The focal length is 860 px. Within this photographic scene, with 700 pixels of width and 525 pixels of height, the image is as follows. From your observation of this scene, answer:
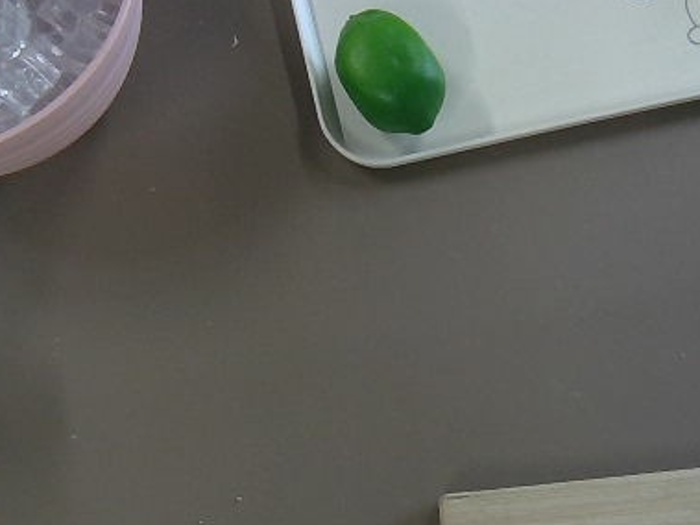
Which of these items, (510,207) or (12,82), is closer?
(12,82)

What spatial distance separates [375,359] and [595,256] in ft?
0.427

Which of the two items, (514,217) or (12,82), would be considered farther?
(514,217)

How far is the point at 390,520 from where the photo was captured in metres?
0.422

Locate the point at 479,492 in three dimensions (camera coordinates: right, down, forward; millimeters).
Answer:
(63, 112, 410)

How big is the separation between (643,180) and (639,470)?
0.156 m

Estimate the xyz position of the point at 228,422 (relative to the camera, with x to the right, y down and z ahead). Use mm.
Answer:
(-62, 82, 439)

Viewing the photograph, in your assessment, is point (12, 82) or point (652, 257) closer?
point (12, 82)

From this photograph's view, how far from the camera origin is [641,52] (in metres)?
0.481

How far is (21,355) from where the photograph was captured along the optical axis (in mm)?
453

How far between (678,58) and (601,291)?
14.2cm

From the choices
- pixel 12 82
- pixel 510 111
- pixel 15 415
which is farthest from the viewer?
pixel 510 111

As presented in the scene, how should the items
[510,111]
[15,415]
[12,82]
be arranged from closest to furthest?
[12,82] → [15,415] → [510,111]

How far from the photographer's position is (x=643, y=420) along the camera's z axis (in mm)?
430

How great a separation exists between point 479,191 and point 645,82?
0.113 m

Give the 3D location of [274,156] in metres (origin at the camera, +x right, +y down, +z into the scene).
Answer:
(-0.041, -0.058, 0.477)

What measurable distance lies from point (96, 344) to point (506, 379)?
0.214 m

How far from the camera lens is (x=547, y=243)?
0.458 metres

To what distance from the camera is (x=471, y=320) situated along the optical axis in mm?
448

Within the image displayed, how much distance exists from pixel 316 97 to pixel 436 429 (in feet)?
0.622

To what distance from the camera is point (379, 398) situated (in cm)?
43.9

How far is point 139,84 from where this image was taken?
0.492 metres

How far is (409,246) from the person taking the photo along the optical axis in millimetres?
460
